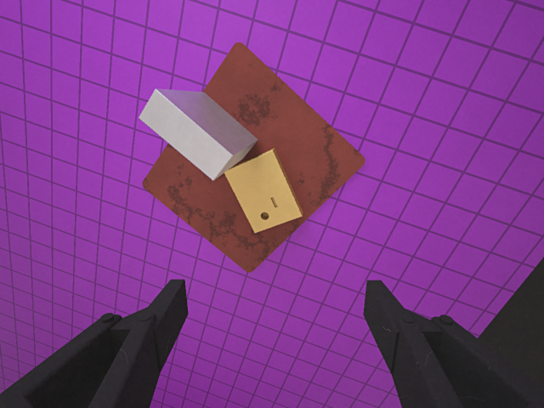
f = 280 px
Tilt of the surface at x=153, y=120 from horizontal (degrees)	0
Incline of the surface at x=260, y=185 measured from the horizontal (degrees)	0
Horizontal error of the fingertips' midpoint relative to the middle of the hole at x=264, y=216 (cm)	7.8
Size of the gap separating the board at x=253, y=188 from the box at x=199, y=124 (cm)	0.5
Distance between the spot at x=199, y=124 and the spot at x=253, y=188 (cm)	13.7
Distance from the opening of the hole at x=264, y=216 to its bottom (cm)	1.3
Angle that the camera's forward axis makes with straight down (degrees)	22
